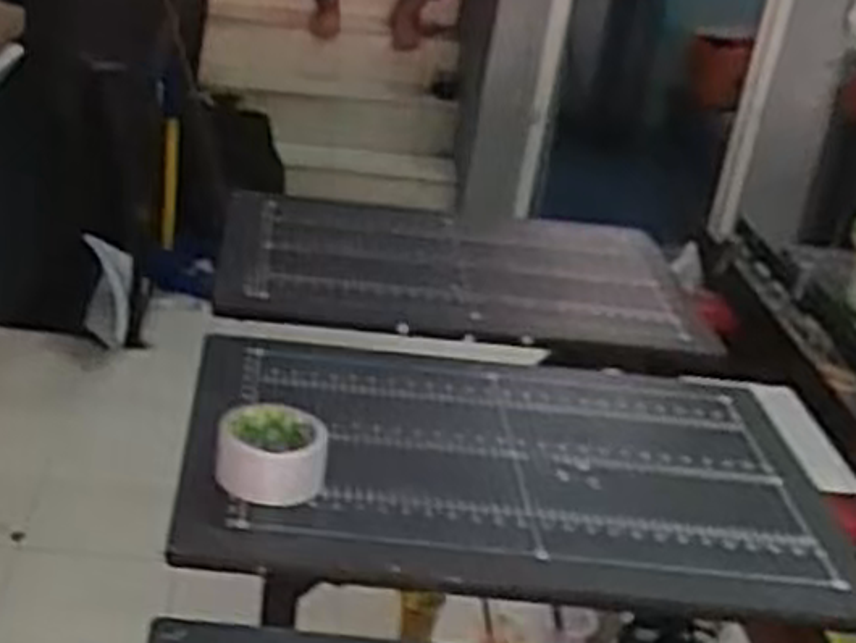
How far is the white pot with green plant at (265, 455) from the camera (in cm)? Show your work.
Edge pixels: (215, 455), (327, 455)
Actual span ~ 9.8 cm
Apparent span = 327 - 215 = 112 px
Focal length ~ 1220 px
Depth = focal length * actual span / apparent span = 1220 * 9.8 / 112 = 106.8 cm
